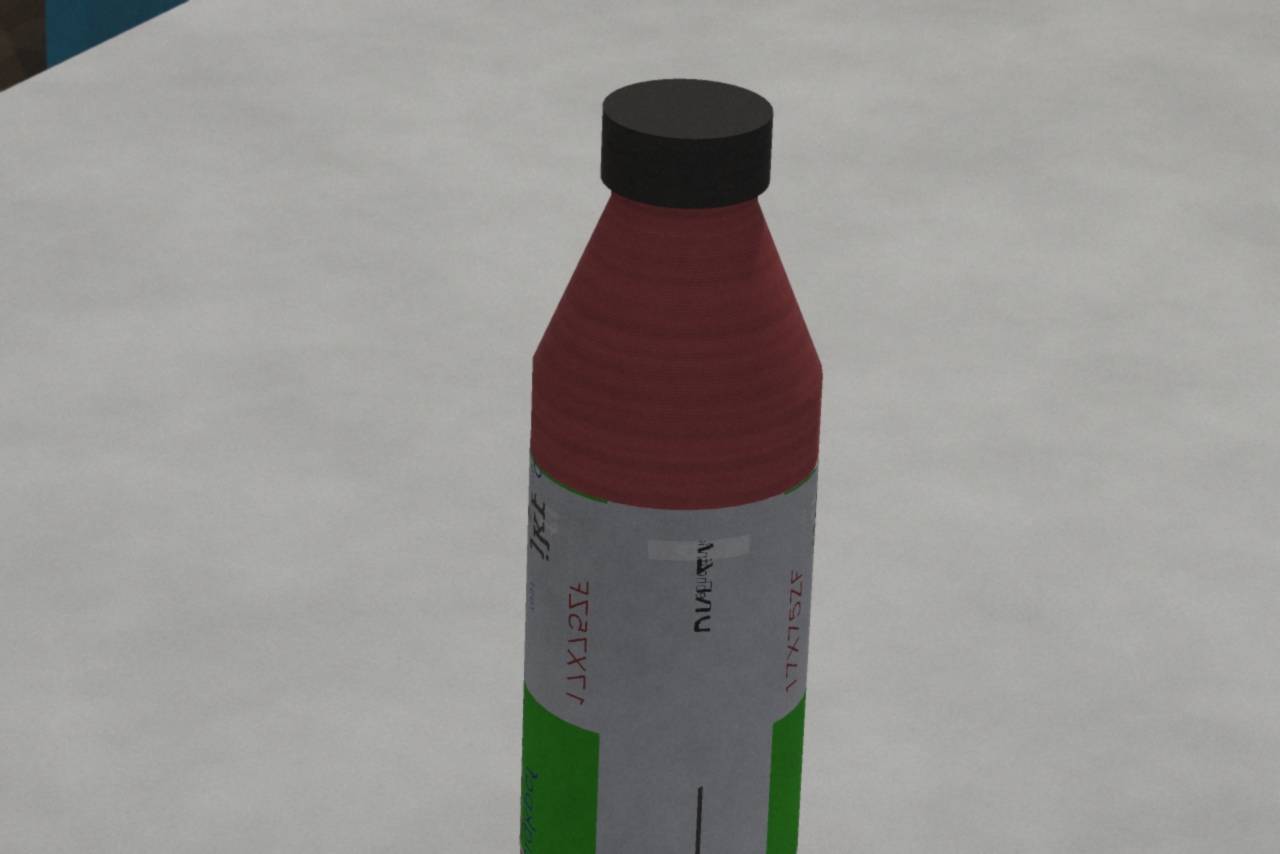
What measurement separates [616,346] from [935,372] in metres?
0.314

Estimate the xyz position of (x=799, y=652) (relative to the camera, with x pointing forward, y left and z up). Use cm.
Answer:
(83.1, -2.9, -4.1)

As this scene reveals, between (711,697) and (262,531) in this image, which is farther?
(262,531)

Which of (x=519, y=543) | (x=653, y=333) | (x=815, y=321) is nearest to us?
(x=653, y=333)

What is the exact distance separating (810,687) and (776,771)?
11.7cm

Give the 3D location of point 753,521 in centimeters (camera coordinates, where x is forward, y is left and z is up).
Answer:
(80.7, -2.0, -1.7)

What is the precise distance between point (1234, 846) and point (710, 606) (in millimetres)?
144

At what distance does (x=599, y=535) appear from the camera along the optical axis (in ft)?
2.649

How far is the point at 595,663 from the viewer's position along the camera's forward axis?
0.818 metres

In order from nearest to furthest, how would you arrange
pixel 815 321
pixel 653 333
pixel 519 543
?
pixel 653 333 < pixel 519 543 < pixel 815 321

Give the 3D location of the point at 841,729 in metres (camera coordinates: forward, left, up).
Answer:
(0.934, -0.041, -0.062)

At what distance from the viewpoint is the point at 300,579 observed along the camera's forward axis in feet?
3.242

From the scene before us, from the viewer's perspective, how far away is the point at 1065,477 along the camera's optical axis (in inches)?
41.30

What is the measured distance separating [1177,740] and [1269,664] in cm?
4.2

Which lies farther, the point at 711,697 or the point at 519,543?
the point at 519,543

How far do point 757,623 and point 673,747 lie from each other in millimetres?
27

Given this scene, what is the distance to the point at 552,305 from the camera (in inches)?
44.53

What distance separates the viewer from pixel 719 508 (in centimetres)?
80.3

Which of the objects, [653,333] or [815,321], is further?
[815,321]

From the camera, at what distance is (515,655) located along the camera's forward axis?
95.9cm

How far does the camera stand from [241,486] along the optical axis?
1.030 metres

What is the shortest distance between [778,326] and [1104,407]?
0.972ft

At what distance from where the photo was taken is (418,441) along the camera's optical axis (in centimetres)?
105.5
